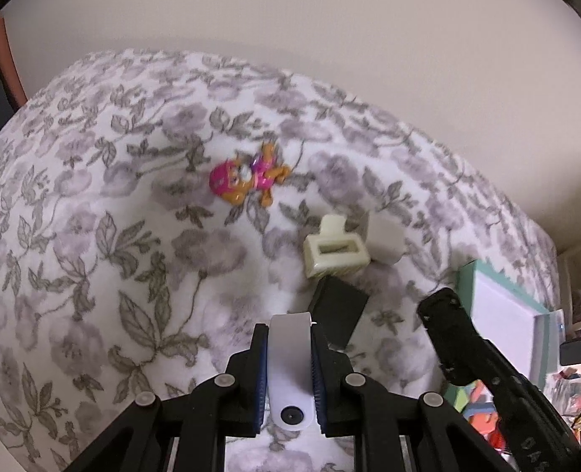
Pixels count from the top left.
[INFO] nearer to lens (the point at (157,197) / the point at (177,68)): The point at (157,197).
[INFO] nearer to lens (the point at (82,331) / the point at (444,103)): The point at (82,331).
[INFO] nearer to lens (the point at (104,88) / the point at (379,348)): The point at (379,348).
[INFO] camera-to-point at (427,147) distance: 13.9 in.
[INFO] measured distance the point at (82,331) to the point at (379,348): 10.9 in.
